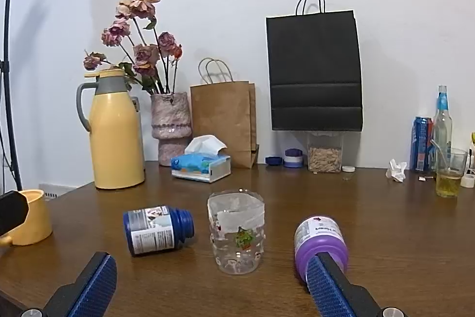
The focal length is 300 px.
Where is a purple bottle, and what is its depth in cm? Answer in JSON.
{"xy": [318, 233], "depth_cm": 32.0}
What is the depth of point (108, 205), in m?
0.633
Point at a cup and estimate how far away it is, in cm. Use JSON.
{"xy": [36, 226], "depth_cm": 44.8}
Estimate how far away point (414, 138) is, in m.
0.734
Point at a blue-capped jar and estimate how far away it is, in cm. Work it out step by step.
Position in the image: (158, 228)
Edge pixels: (126, 234), (193, 222)
Size in the image = √((193 - 126)² + (234 - 222)²) = 68 px
Real size ≈ 9.6 cm
Depth = focal length · real size / size in the image = 300 · 9.6 / 68 = 42.4 cm
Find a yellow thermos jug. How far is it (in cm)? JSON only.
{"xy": [112, 125], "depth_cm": 70.7}
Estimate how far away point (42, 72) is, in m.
1.247
